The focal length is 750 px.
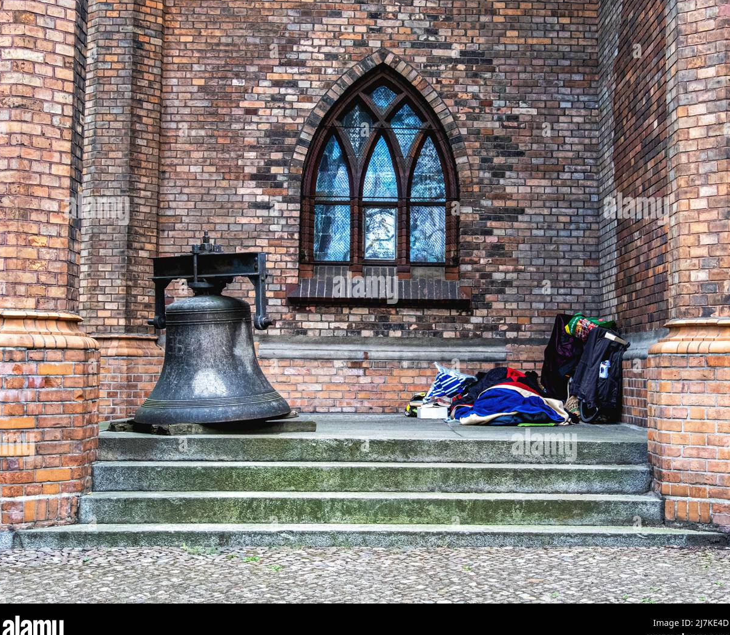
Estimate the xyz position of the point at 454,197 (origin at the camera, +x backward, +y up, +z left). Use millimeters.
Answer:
(-8660, 1378, -1033)

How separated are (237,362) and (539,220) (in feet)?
13.8

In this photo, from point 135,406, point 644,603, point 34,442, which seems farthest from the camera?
point 135,406

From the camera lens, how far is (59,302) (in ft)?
17.1

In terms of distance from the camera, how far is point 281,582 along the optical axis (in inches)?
158

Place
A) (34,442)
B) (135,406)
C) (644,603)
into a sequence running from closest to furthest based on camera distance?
(644,603), (34,442), (135,406)

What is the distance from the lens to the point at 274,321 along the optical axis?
27.2 ft

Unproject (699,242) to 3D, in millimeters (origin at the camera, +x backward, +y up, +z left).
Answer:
(-5220, 520, -2317)

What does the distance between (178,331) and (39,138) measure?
172 centimetres

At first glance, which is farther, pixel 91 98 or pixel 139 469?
pixel 91 98

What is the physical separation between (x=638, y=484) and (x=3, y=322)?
4.48m

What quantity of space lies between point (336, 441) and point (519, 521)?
55.0 inches

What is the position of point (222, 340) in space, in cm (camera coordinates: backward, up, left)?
(-591, -18, 112)

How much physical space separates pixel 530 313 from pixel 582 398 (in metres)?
1.48

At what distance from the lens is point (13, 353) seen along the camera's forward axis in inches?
193

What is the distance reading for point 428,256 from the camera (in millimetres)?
8756

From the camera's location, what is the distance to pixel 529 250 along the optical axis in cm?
852

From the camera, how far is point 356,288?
27.8 feet

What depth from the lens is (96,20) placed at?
27.2 ft

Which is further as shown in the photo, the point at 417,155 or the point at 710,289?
the point at 417,155

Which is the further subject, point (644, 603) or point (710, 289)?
point (710, 289)

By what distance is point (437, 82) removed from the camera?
340 inches

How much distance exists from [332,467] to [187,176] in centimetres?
454
